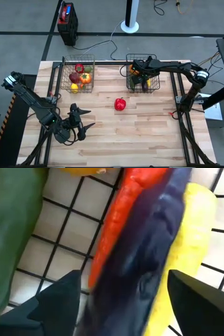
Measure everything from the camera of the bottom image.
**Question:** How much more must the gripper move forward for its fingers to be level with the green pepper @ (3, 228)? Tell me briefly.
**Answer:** The approach depth from the fingertips to the green pepper @ (3, 228) is about 0.022 m.

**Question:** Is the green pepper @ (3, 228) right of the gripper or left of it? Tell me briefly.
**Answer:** To center on the green pepper @ (3, 228), the arm must translate left.

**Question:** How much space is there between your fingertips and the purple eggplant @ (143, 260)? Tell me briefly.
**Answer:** The distance separating the purple eggplant @ (143, 260) from the fingertips is 0.014 m.

